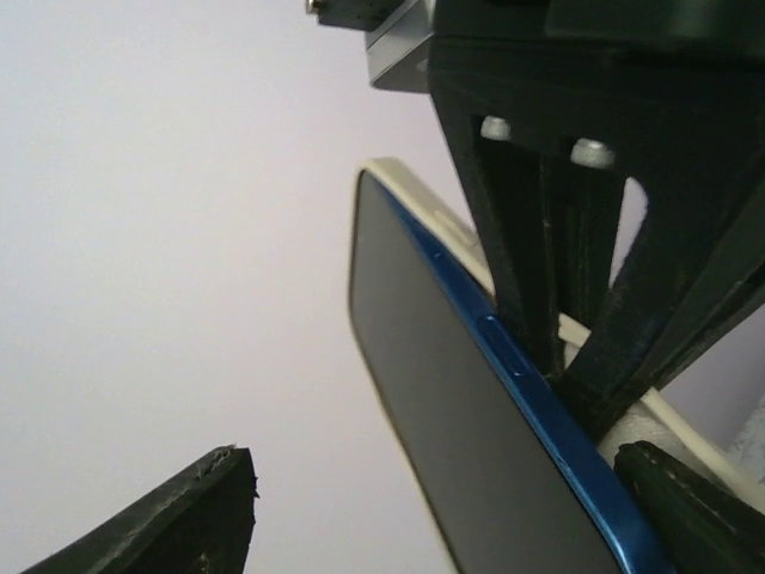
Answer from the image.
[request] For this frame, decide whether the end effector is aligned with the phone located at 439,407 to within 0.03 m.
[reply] yes
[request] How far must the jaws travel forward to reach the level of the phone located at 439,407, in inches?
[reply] 1.5
